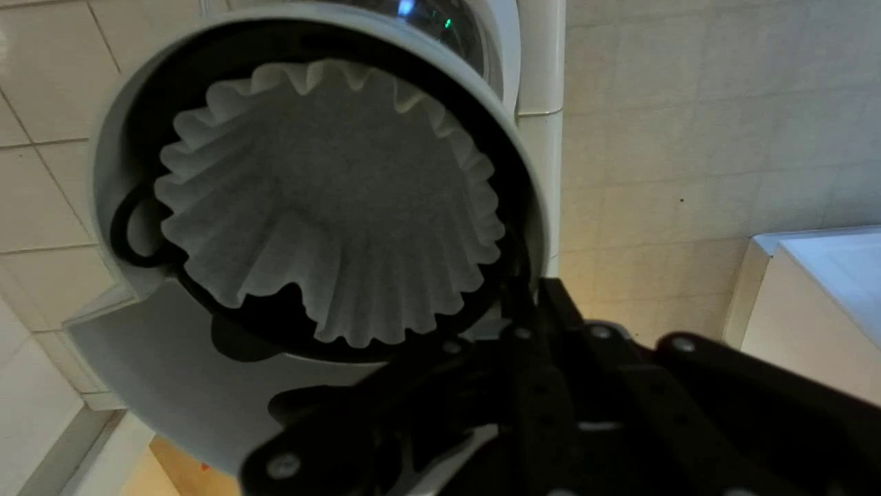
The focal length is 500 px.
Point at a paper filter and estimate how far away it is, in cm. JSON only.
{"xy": [344, 173], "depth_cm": 21.9}
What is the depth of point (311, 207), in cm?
22.4
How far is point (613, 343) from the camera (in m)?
0.123
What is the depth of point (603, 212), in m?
1.548
